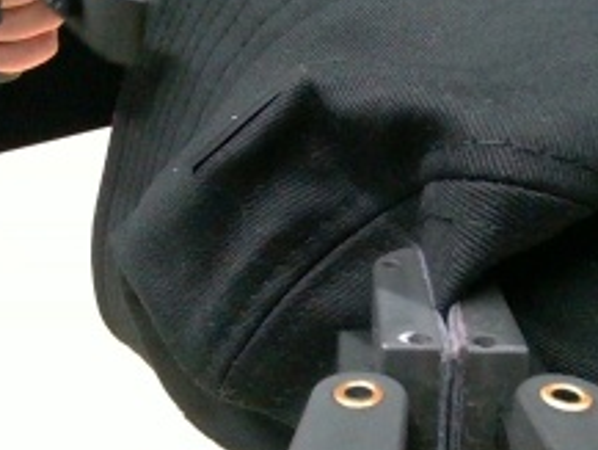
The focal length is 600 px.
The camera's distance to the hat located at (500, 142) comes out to 8.5 cm.
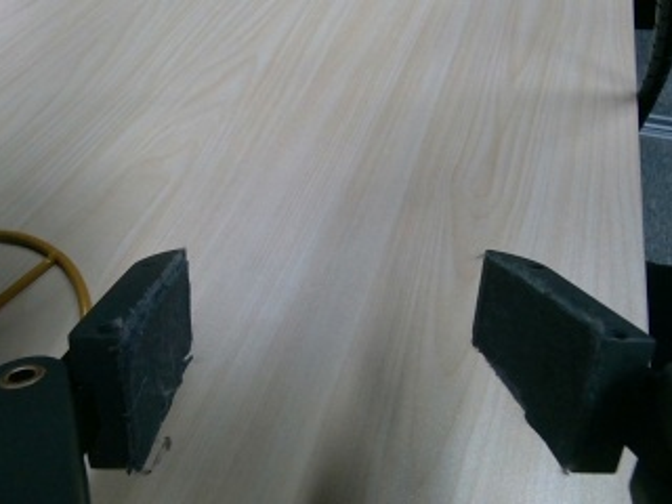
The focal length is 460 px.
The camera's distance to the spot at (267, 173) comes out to 24.6 cm.
